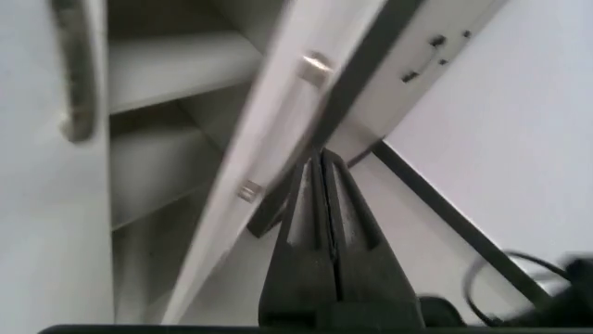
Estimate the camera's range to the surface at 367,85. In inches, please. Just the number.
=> 20.9
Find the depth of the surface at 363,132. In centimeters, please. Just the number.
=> 83.0
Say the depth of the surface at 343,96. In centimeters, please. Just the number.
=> 55.0
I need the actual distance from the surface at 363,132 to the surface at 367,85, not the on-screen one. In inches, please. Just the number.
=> 12.1
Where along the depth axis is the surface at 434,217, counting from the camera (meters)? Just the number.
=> 1.253
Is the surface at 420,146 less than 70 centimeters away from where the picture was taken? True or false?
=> false
